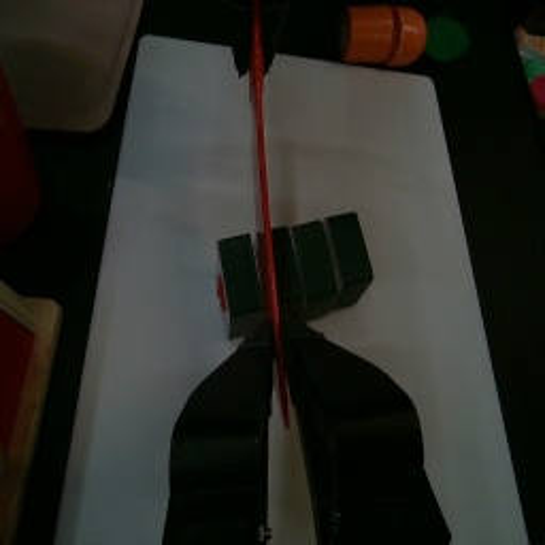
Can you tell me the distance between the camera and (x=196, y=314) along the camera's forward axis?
18.6 cm

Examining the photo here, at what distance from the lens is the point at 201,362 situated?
0.579 ft

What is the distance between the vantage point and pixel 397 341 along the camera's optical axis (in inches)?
7.59

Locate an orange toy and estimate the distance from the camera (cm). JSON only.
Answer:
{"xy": [386, 30], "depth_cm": 24.7}

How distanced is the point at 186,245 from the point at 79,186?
7.6cm

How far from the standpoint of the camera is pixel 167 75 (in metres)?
0.244

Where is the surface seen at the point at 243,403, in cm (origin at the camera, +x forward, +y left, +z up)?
(7.9, 0.7, -2.3)

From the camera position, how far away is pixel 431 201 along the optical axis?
23.0 cm

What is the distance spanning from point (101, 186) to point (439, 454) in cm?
23.1

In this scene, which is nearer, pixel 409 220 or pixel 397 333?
pixel 397 333

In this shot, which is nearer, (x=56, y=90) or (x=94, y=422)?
(x=94, y=422)

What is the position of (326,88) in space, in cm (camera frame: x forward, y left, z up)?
(25.7, -4.1, 10.9)

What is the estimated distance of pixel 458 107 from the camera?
0.267 metres

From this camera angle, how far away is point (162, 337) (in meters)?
0.179

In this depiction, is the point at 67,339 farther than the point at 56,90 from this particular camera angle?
No

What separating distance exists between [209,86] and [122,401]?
175 mm

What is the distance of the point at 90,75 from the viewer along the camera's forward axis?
232 millimetres

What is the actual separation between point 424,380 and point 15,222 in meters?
0.243
